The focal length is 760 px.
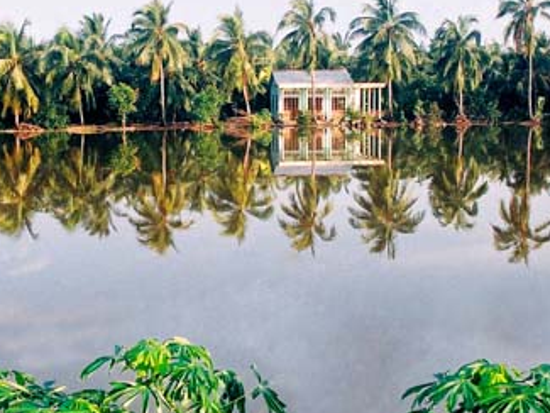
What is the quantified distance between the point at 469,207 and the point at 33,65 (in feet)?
99.6

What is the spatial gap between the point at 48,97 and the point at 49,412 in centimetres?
3766

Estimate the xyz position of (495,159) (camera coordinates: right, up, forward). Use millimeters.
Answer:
(6496, 1375, 22649)

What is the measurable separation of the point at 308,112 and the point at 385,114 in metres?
4.72

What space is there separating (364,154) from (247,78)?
1585cm

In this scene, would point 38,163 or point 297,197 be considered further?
point 38,163

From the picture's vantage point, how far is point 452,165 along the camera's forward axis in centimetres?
2141

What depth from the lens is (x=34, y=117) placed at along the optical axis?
129 feet

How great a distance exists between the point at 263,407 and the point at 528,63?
132ft

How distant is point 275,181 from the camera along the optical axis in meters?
18.2

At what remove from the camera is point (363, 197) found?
15.5 m

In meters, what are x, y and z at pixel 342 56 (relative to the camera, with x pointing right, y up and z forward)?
(4.41, 9.77, 49.89)

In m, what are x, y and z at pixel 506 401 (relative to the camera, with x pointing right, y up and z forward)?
(0.96, -0.81, 3.19)

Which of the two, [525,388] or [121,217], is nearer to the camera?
[525,388]

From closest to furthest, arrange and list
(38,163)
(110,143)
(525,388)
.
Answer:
(525,388) < (38,163) < (110,143)

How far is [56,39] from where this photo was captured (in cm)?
3888

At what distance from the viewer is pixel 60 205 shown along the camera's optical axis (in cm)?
1500

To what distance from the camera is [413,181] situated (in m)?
17.5

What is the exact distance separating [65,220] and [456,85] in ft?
104

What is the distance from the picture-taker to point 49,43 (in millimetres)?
39436

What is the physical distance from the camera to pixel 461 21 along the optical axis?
4060cm

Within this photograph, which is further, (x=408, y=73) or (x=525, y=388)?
(x=408, y=73)

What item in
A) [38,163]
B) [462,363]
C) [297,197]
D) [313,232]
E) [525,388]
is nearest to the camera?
[525,388]
